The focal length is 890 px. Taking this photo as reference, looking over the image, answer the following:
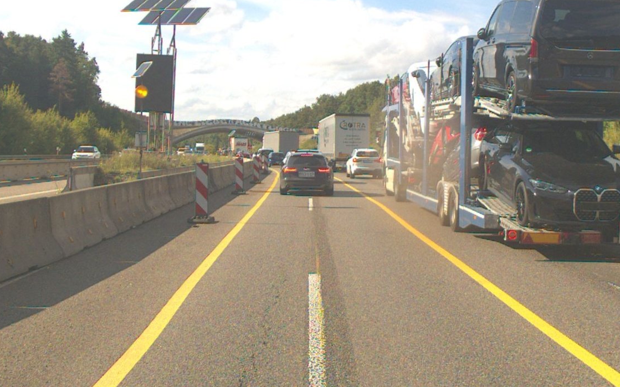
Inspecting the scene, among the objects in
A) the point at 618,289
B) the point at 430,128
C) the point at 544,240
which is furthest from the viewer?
the point at 430,128

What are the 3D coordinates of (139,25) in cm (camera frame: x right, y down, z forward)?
(-714, -672, 3723)

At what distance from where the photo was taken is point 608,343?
24.0 feet

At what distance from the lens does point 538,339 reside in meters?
7.30

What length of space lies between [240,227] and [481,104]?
5.19m

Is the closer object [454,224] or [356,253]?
[356,253]

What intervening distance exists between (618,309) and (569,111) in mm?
5779

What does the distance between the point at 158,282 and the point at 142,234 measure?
5798 mm

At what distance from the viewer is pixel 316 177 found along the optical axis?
2988cm

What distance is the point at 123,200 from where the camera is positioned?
1673 centimetres

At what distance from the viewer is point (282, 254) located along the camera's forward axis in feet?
42.7

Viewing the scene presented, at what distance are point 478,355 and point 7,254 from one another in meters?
6.05

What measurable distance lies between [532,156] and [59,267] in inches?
279

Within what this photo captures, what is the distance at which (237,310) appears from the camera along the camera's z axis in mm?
8653

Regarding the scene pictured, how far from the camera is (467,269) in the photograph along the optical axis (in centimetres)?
1166

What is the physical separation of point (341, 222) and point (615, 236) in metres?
7.20

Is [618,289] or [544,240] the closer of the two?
[618,289]

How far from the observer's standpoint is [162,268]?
11482mm

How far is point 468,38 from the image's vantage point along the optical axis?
1619 centimetres

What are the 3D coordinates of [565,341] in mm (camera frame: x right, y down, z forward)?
(2068, 1137, 7261)

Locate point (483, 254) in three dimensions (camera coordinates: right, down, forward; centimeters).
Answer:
(261, 88, 1346)

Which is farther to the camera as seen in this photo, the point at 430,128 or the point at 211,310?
the point at 430,128

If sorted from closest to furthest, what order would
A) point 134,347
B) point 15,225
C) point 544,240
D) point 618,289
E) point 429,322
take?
point 134,347
point 429,322
point 618,289
point 15,225
point 544,240
